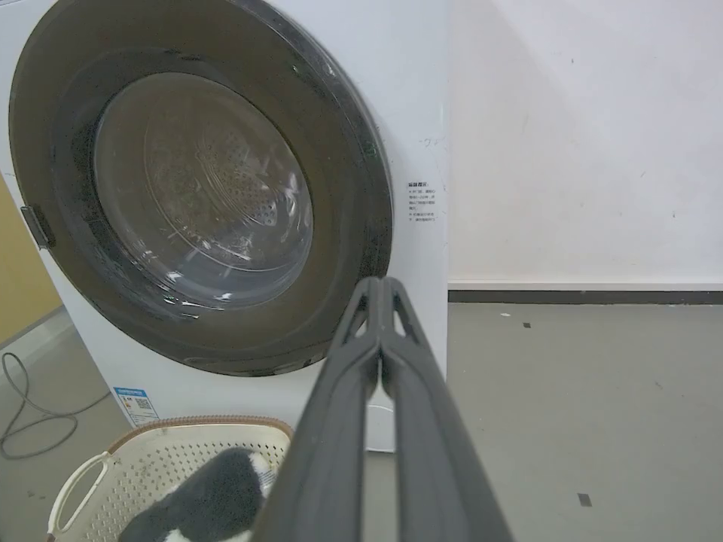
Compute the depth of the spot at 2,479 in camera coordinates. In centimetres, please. ~69.9 centimetres
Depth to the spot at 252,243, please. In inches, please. ~21.0 inches
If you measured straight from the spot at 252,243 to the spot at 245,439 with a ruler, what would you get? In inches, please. ~12.2 inches
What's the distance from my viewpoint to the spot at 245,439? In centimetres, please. ~58.1 centimetres
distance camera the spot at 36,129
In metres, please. ~0.433 metres
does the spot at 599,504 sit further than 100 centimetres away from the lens No
